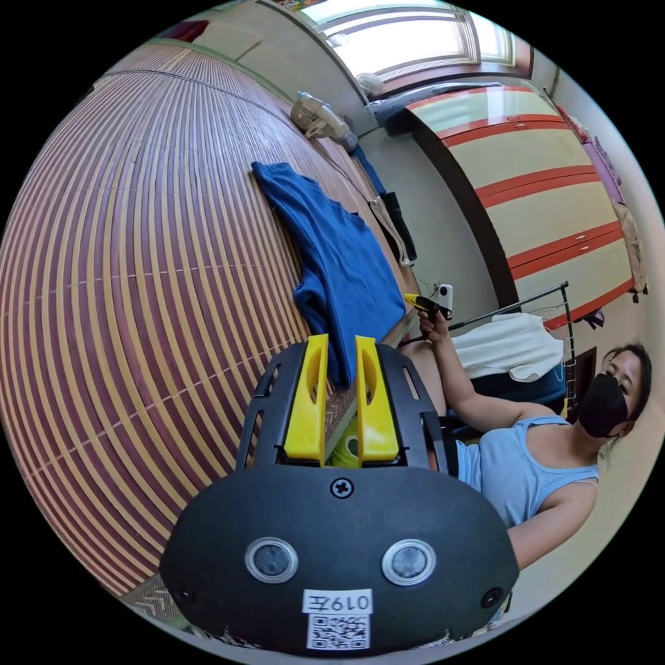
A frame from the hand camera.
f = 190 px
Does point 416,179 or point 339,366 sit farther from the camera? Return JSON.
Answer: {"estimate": "point 416,179"}
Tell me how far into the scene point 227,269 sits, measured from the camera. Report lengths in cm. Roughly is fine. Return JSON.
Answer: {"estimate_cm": 21}
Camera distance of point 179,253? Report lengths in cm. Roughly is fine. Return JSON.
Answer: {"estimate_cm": 16}
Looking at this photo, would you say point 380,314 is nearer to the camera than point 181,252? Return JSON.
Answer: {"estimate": false}
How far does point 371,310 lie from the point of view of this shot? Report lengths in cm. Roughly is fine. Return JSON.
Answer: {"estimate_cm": 64}
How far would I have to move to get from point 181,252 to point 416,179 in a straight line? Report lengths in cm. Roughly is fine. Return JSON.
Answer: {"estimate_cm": 307}
